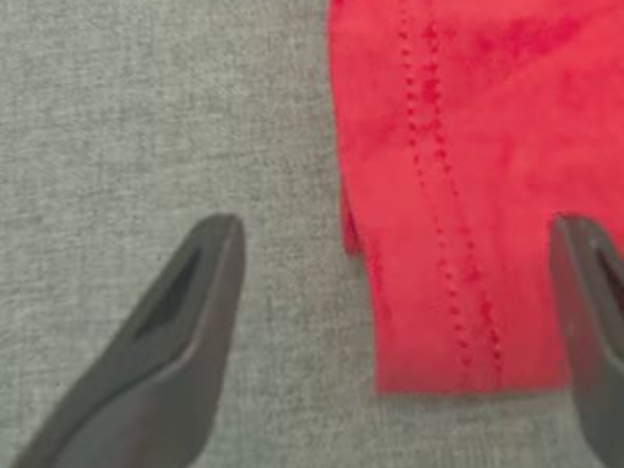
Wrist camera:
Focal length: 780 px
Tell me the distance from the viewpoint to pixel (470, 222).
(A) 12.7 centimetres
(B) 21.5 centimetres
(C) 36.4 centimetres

A

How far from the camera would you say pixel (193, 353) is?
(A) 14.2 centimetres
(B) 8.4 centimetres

B

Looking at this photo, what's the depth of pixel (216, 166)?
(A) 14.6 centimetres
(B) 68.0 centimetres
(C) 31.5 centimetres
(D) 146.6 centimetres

A

